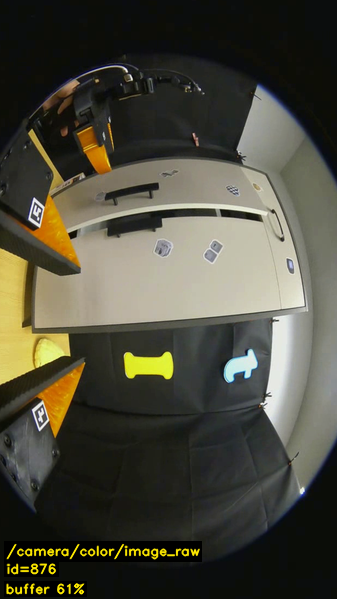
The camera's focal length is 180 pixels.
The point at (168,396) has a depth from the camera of thirty-eight inches.
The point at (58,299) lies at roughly sixteen inches from the camera.
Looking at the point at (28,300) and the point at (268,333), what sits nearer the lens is the point at (28,300).
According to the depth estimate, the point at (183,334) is thirty-nine inches from the camera.
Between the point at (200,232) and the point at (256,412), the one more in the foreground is the point at (200,232).
